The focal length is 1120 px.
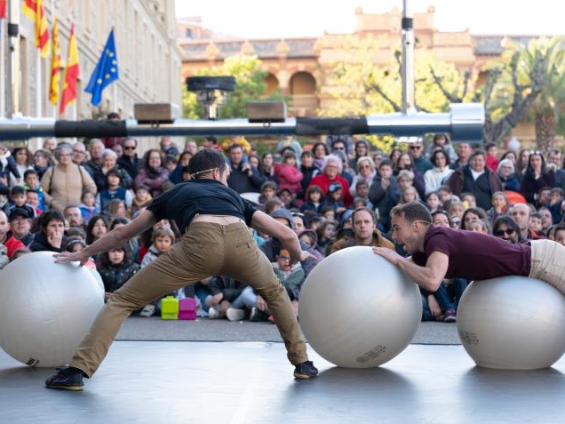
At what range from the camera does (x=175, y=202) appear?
8.18 m

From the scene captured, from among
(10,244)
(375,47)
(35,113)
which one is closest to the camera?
(10,244)

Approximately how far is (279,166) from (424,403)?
1145 centimetres

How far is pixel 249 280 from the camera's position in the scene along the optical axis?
27.0ft

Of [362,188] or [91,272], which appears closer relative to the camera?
[91,272]

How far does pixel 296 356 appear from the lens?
8455mm

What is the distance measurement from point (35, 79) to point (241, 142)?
805 cm

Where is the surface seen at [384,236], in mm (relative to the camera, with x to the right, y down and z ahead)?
(1450, 342, 15934)

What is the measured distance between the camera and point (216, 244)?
7985 millimetres

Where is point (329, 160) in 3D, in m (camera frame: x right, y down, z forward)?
(0.74, -0.82, 17.71)

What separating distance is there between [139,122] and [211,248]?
1.19 metres

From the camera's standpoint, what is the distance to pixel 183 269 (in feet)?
26.3

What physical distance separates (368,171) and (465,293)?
29.2ft

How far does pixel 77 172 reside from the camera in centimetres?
1749

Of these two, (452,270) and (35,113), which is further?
(35,113)

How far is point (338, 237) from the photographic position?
14334 mm

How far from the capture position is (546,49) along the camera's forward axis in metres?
52.5

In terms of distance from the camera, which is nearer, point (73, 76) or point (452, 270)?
point (452, 270)

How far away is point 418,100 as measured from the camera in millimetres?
60590

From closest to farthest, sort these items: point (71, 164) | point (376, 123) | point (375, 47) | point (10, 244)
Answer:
point (376, 123), point (10, 244), point (71, 164), point (375, 47)

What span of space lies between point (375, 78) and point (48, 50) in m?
37.2

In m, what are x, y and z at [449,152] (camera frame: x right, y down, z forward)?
(2.92, -1.04, 19.51)

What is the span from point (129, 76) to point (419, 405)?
39791mm
